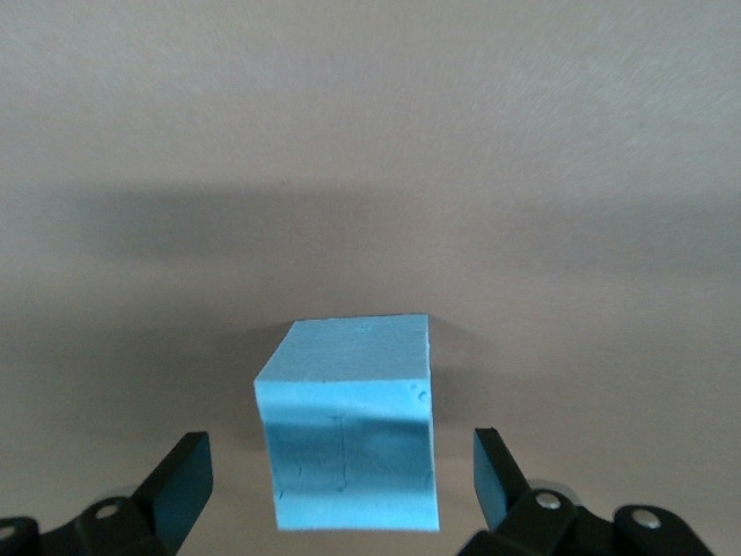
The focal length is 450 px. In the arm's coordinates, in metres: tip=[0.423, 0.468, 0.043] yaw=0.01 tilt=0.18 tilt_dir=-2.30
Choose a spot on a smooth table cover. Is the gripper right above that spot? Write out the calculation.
Smooth table cover: at (371, 152)
Where the gripper would land: (343, 442)
Gap right in the image: about 0.007 m
Gap up in the image: about 0.104 m
Image right, in the arm's axes = (cos(yaw), sin(yaw)) = (cos(0.01), sin(0.01)) = (1.000, 0.010)
Image up, in the arm's axes = (-sin(yaw), cos(yaw)) = (-0.010, 1.000)
Move = gap right * image right + gap up * image up = 0.007 * (1.000, 0.010) + 0.104 * (-0.010, 1.000) = (0.006, 0.104) m
Target = tip + move = (0.423, 0.468) + (0.006, 0.104) = (0.429, 0.572) m
Distance to move = sqrt(0.006^2 + 0.104^2) = 0.104 m
Lined up (within 0.02 m)? 0.104 >= 0.02, so no
